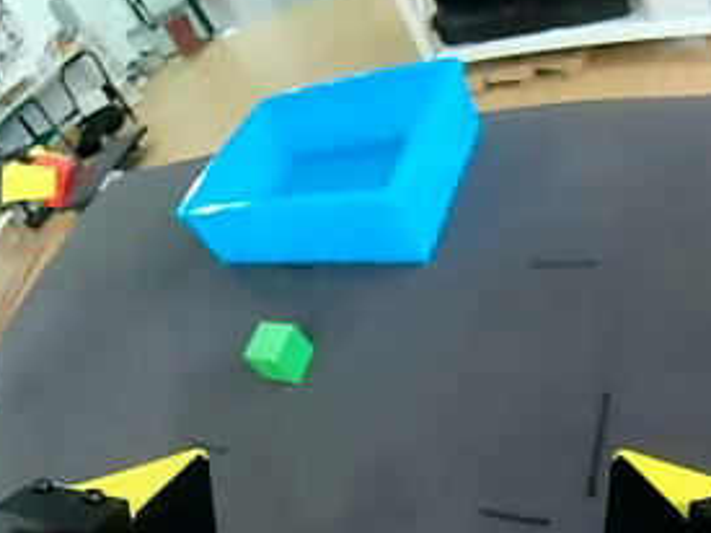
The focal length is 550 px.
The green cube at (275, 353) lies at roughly 14 in from the camera.
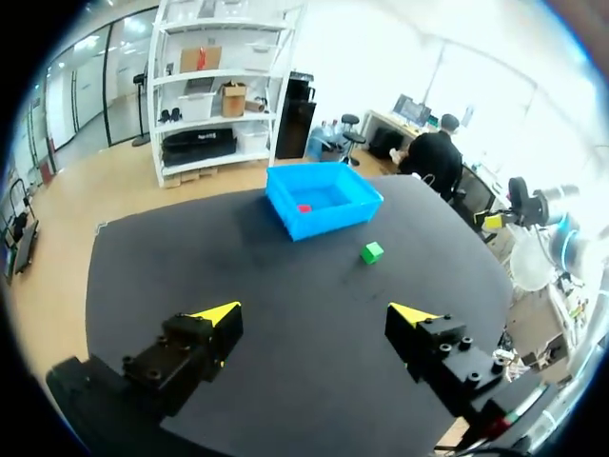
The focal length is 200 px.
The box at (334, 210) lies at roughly 15 in from the camera.
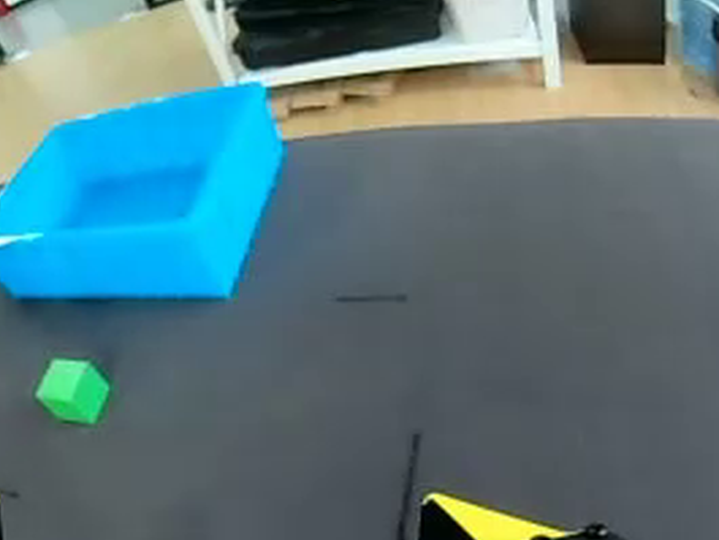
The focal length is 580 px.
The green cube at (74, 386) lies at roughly 12 in from the camera.
